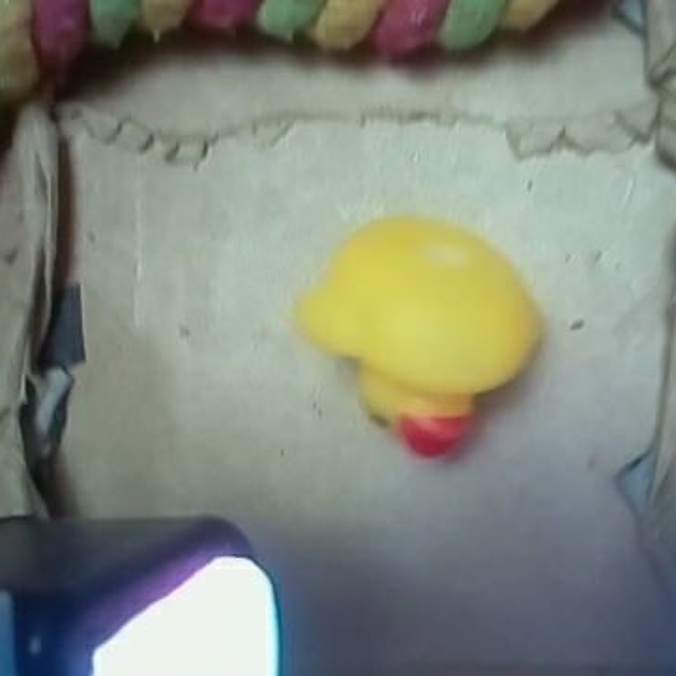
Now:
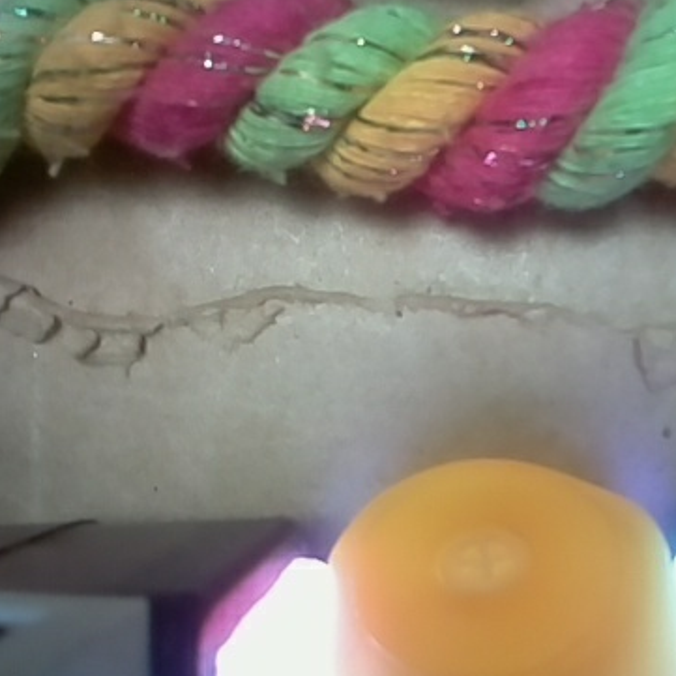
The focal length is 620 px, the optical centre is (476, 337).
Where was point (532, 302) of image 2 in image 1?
[444, 110]
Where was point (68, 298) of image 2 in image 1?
[157, 125]
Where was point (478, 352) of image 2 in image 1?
[411, 141]
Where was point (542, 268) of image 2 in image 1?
[449, 90]
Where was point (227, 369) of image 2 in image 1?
[259, 161]
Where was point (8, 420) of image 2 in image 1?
[120, 201]
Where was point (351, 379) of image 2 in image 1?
[334, 161]
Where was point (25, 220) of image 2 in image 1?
[128, 81]
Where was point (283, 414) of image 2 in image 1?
[294, 185]
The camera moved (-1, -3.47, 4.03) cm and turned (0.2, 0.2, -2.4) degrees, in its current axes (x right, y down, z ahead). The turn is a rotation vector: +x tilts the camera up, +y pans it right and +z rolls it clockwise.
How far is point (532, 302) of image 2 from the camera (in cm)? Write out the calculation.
In image 1: (444, 110)
Lens distortion: small
Without the rotation = (444, 110) rotated by (-0.2, -0.2, 2.4) degrees = (451, 111)
Disparity in y = 111 - 302 = -191 px
Pixels from centre = 111 - 337 = -226 px
Depth = (focal length * move down - pixels from centre * move ahead) / disparity = (620 * (-3.47) - (-226) * 4.03) / (-191) = (-2151.4 - (-910.78)) / (-191) = -1240.62 / (-191) = 6.5 cm
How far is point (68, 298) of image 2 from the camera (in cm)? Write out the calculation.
In image 1: (157, 125)
Lens distortion: too large to triangulate
Depth by eye: about 6.5 cm
